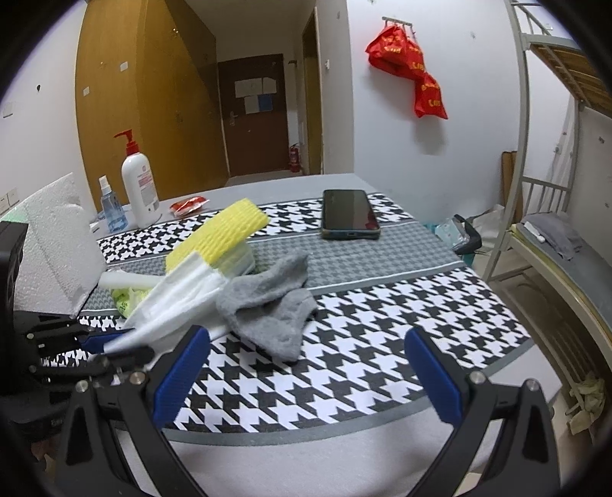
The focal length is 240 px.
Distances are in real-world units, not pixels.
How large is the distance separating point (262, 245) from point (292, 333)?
154 mm

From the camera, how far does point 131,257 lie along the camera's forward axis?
0.955 ft

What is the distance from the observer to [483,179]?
137.2 cm

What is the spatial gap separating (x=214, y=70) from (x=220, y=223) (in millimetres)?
3742

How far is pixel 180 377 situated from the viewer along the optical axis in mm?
75

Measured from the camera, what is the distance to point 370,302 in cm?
19.9

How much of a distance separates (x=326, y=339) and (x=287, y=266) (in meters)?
0.068

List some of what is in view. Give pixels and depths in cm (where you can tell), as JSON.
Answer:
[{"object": "metal bunk bed", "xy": [524, 128]}, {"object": "corridor door", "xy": [254, 115], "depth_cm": 312.4}]

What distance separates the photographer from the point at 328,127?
1622mm

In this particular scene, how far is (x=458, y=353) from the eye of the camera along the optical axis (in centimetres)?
14.3

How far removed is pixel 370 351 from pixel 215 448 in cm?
12.7

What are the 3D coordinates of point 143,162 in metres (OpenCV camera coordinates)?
(-0.308, -0.185, 0.336)

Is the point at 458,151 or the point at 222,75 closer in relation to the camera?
the point at 458,151

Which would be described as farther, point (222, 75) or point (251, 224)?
point (222, 75)

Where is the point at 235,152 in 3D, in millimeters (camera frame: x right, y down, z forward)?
(-1152, -1757, 3410)

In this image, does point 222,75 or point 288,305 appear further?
point 222,75

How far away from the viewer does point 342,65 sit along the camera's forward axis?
1.036m

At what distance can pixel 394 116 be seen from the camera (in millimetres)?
1096
